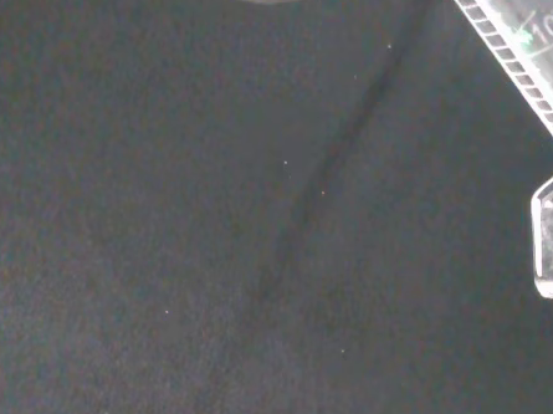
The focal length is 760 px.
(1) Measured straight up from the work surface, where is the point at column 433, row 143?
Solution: around 0.0 inches
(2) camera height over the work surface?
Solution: around 10.5 inches
